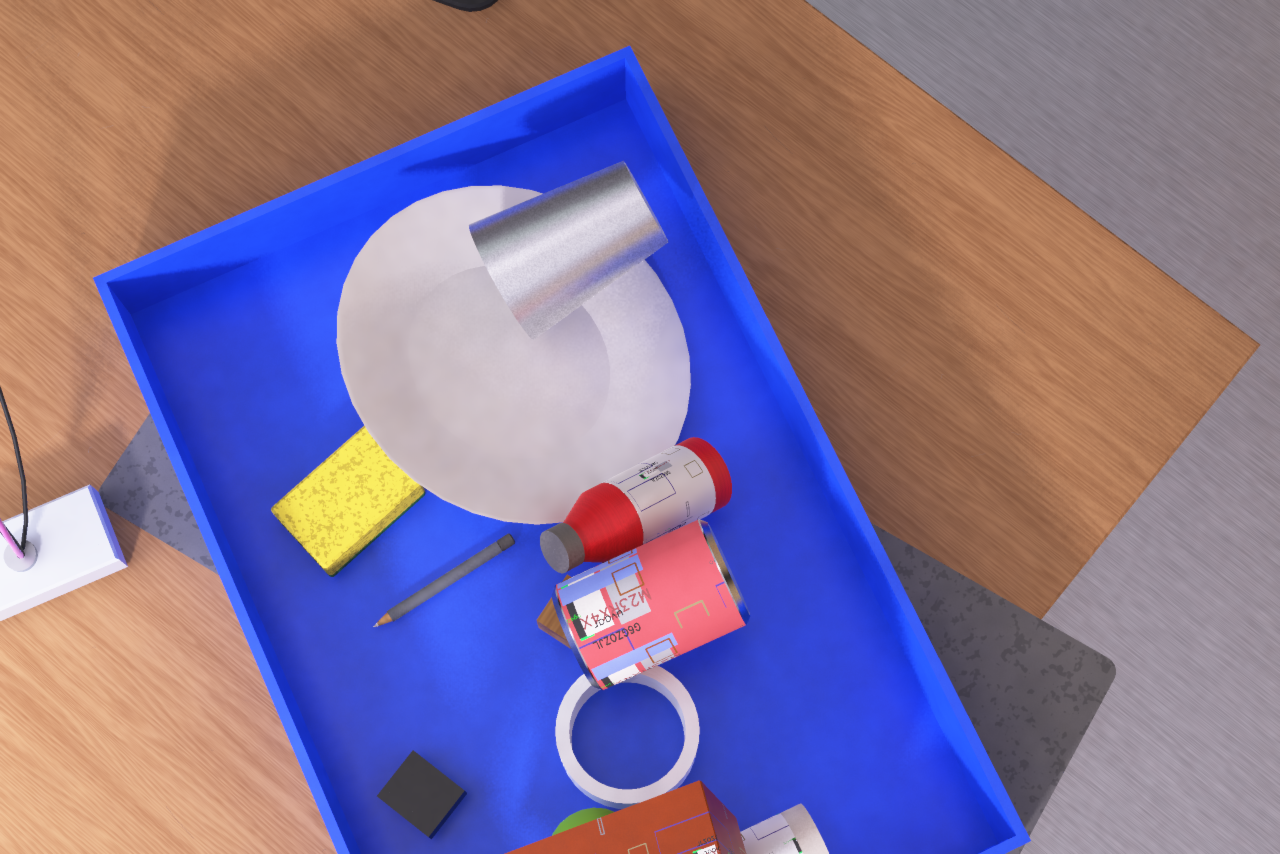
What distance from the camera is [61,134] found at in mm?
1570

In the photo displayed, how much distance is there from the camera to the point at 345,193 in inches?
59.20

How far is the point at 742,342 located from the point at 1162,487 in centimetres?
83.3

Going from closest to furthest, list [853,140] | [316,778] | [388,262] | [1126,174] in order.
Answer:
[316,778] → [388,262] → [853,140] → [1126,174]

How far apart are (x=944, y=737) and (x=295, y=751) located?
43.1 cm

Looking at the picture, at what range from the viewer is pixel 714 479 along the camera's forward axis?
4.717 feet

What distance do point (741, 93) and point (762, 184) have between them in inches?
2.83

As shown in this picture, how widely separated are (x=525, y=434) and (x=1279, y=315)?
108.7cm

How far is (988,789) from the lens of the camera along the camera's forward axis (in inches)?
54.77

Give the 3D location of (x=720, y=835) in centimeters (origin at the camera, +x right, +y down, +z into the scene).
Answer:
(4.8, 24.3, 128.9)

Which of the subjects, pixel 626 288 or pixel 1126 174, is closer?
pixel 626 288

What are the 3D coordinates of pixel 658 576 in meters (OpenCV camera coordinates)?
(0.012, 0.094, 1.358)

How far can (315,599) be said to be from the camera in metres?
1.48

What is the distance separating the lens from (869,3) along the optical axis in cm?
234.5

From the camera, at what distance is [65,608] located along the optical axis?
1.48 meters

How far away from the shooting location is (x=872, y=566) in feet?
4.73

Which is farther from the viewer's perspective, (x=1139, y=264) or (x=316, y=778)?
(x=1139, y=264)

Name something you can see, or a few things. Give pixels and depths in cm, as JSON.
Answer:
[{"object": "bottle", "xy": [640, 505], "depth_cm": 140.4}, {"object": "cup", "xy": [567, 245], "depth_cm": 142.5}]
